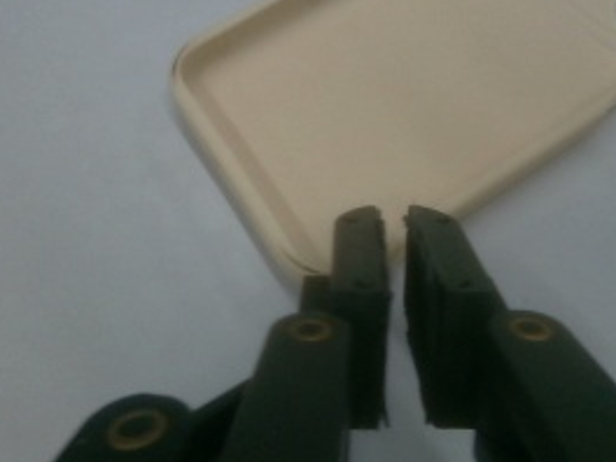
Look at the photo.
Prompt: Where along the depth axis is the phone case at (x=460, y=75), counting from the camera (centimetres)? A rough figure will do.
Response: 14 cm

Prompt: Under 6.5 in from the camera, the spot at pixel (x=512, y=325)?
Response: yep

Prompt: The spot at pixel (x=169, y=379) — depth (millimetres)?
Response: 122 mm

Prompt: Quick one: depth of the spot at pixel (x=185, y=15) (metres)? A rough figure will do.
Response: 0.16 m

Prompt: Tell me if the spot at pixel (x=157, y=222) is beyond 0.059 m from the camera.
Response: yep

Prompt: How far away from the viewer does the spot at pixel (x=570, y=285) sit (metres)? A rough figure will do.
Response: 0.12 m

